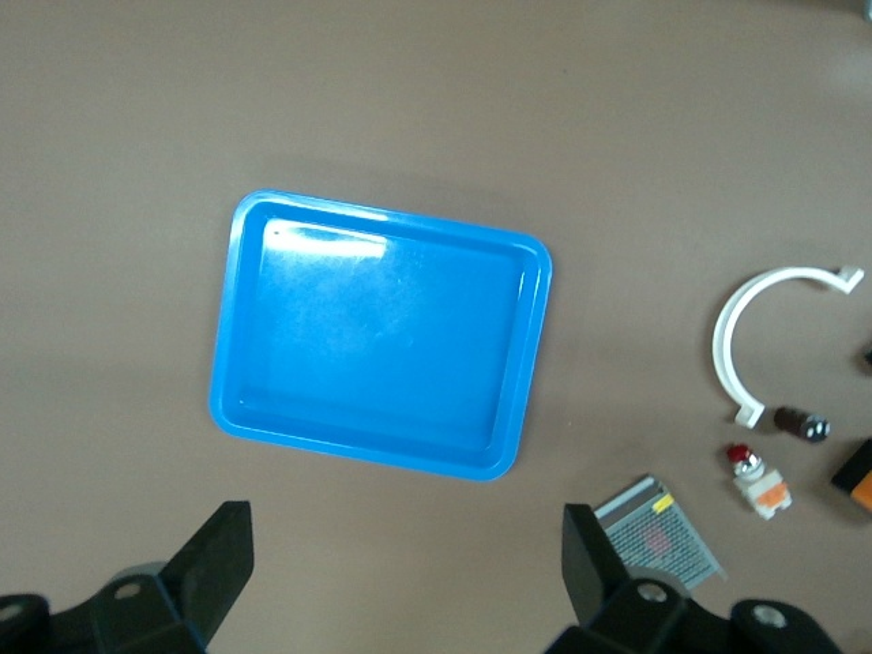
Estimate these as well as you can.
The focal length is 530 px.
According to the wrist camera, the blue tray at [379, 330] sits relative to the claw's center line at 2.8 cm up.
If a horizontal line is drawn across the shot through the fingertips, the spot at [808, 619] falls below it.
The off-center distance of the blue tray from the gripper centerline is 5.7 cm to the left.
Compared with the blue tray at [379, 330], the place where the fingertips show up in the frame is lower.
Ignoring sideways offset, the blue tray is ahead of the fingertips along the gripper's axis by 41.7 cm.
